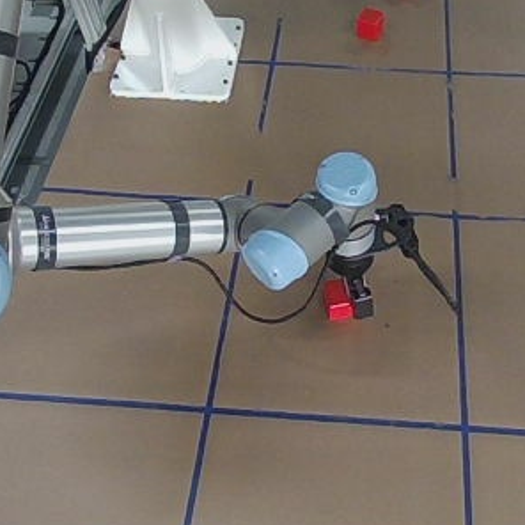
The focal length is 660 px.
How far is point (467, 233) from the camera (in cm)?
121.8
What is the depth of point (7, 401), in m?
1.030
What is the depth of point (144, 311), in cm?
112.3
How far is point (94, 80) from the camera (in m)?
1.442
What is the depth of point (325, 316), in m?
1.115
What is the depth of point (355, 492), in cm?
95.4
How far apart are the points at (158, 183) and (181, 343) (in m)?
0.352
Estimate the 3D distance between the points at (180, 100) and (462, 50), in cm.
64.8
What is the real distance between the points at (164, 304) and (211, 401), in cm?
19.9
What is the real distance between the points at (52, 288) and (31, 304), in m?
0.043
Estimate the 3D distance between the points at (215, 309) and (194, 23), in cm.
62.5
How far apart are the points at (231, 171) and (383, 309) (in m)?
0.424
